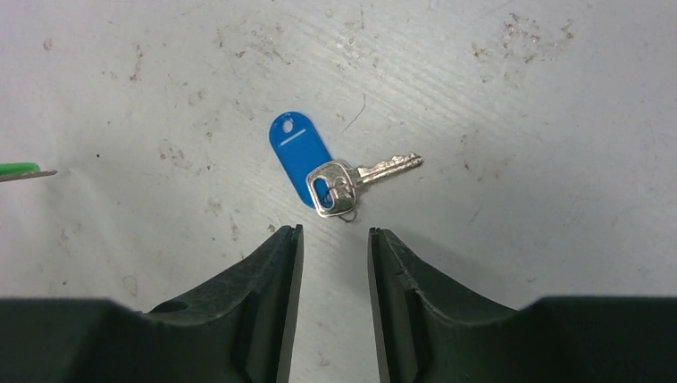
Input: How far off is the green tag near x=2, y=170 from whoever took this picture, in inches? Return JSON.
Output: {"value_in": 8.1}
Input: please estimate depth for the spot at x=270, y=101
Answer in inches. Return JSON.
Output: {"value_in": 7.3}
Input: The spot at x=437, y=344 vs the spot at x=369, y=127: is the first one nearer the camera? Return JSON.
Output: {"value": true}
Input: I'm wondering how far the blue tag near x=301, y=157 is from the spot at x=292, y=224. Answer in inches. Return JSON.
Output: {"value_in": 1.3}
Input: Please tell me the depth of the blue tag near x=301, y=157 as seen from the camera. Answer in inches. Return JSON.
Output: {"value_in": 7.2}
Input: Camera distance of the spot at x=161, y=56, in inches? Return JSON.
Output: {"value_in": 7.8}
